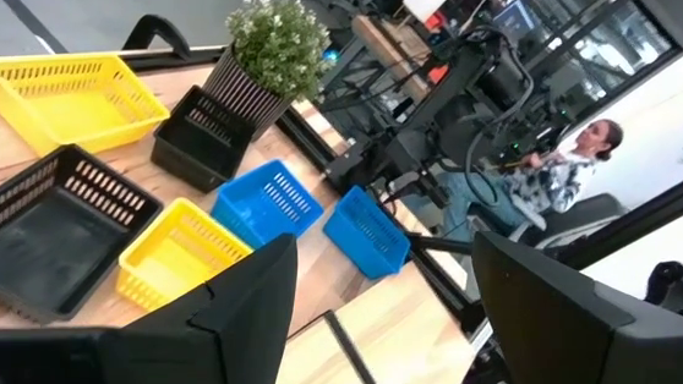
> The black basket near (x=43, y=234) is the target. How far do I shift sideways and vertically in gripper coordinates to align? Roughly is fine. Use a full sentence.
The alignment correction needed for the black basket near (x=43, y=234) in the end effector's frame is 30 centimetres left and 12 centimetres down.
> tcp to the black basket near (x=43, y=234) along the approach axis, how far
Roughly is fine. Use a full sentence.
The along-axis distance from the fingertips to the black basket near (x=43, y=234) works out to 24 centimetres.
